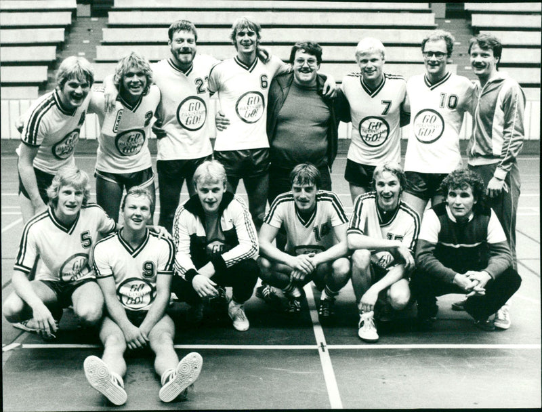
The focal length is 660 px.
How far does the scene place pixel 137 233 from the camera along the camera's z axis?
152 inches

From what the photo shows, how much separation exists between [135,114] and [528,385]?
112 inches

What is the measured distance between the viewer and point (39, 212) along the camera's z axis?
3.97 metres

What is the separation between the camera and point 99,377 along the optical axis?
306cm

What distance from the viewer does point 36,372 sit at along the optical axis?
138 inches

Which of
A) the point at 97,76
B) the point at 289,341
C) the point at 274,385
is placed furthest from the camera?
the point at 97,76

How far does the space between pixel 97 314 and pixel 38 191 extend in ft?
3.27

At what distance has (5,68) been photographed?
13.6 m

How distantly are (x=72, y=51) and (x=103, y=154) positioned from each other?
10522mm

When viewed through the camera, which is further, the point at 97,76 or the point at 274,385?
the point at 97,76

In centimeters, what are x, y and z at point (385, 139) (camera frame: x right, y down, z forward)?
(80, -47, 464)

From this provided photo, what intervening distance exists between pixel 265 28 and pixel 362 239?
1073 centimetres

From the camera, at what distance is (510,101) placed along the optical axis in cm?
418

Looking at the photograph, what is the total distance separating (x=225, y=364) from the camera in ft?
11.9

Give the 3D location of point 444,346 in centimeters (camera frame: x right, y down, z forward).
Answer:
(102, 82, 388)

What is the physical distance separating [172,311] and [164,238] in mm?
765

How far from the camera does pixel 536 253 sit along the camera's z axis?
6012mm

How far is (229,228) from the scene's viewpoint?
416 cm

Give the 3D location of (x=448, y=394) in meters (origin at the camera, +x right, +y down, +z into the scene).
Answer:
(0.87, 0.92, 3.26)

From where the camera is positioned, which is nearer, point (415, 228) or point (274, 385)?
point (274, 385)

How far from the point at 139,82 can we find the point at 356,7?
1142 cm

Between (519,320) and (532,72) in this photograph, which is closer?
(519,320)

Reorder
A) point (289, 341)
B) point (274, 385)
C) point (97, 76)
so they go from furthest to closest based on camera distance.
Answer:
point (97, 76), point (289, 341), point (274, 385)
